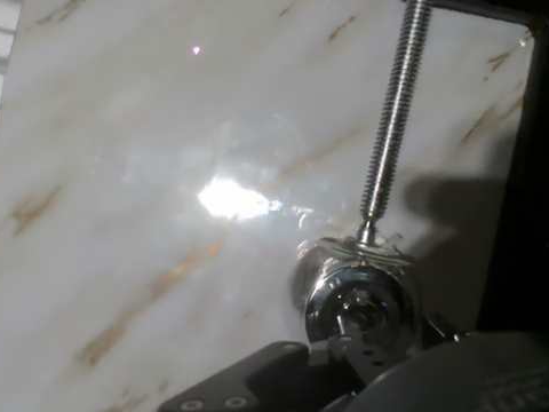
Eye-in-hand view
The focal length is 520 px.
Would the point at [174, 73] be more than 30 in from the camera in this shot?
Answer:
no
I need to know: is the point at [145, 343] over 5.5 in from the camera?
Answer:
yes
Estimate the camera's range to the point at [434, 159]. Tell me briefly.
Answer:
12.7 in, roughly.
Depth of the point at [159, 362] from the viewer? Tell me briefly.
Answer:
The camera is 13.3 in from the point at [159, 362].
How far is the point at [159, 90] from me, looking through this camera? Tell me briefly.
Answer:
It's 13.1 in away.
